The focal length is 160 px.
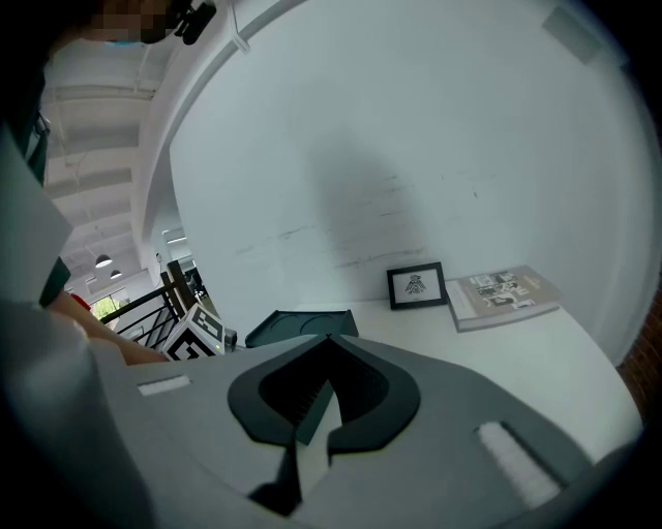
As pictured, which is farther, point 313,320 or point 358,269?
point 358,269

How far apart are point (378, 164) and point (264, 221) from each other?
0.443 meters

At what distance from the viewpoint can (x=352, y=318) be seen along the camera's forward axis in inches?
14.22

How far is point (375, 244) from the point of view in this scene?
0.438m

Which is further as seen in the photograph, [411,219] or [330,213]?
[330,213]

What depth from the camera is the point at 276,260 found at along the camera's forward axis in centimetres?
60.2

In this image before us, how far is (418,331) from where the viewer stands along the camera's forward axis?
0.311m

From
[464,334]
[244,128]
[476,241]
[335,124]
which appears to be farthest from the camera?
[244,128]

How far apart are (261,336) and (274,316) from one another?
0.079 metres

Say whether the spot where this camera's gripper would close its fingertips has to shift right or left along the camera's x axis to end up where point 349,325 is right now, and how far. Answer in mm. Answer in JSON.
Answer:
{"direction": "right", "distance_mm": 47}

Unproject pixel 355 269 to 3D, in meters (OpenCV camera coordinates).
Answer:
(0.073, 0.034, 0.487)

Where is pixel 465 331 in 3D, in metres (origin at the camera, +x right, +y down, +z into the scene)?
(0.277, 0.150, 0.247)

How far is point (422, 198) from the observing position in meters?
0.353

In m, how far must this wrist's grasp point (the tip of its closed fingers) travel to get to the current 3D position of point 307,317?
0.300

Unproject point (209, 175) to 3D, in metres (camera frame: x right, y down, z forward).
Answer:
(-0.622, -0.424, 0.620)

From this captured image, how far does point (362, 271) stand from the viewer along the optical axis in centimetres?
47.9

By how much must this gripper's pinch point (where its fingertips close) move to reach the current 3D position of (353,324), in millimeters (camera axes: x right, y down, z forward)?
(59, 109, 255)

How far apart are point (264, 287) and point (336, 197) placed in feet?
1.694

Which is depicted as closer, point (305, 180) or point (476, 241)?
point (476, 241)

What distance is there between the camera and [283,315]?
427 millimetres

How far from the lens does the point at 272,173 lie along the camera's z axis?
48.9cm

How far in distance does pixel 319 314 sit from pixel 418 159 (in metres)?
0.467

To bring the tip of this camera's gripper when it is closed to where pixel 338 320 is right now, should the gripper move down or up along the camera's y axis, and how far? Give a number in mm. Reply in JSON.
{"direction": "down", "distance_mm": 88}

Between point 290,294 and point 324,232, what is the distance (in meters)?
0.313

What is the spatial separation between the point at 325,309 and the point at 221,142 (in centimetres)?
86.2

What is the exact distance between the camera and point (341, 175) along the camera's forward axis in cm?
41.2

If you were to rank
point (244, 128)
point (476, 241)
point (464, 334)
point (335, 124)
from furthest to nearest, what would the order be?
point (244, 128), point (335, 124), point (476, 241), point (464, 334)
